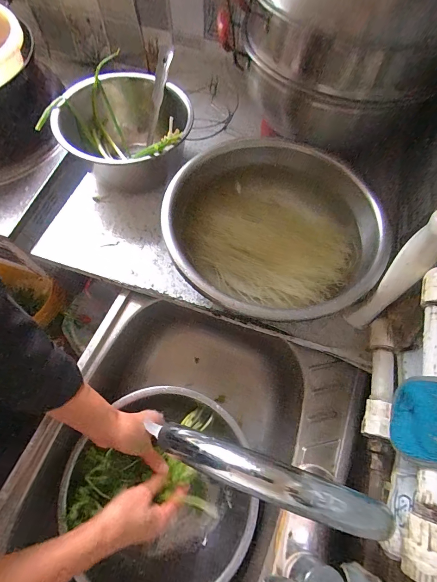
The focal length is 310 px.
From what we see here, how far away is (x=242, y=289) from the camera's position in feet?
1.565

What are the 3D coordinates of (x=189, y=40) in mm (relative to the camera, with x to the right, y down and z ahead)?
(-68, -581, 728)

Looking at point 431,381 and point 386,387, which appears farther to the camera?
point 386,387

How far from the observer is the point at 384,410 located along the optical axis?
0.379 metres

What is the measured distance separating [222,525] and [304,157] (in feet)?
2.033

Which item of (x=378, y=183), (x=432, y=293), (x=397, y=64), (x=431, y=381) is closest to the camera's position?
(x=431, y=381)

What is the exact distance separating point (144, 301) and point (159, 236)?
11.7cm

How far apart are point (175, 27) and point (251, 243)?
2.154ft

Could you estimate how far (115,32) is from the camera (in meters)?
0.748

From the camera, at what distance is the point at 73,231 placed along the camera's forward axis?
2.081 ft

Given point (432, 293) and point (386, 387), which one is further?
point (386, 387)

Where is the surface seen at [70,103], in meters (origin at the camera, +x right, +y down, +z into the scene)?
(-0.262, -0.332, 0.557)

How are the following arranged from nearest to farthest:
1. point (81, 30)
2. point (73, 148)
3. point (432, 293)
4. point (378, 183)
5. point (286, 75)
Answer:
point (432, 293)
point (286, 75)
point (73, 148)
point (378, 183)
point (81, 30)

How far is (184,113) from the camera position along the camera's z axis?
57.4 cm

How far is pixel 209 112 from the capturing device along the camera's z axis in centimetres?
69.5

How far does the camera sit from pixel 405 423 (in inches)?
12.07

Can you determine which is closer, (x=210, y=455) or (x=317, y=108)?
(x=210, y=455)

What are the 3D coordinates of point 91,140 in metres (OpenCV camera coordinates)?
(-0.242, -0.287, 0.601)

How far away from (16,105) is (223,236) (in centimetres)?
58.2

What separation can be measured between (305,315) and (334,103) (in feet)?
0.984

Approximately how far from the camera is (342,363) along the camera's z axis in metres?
0.482

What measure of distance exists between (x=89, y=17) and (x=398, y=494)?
1077 mm

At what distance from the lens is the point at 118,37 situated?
29.70 inches
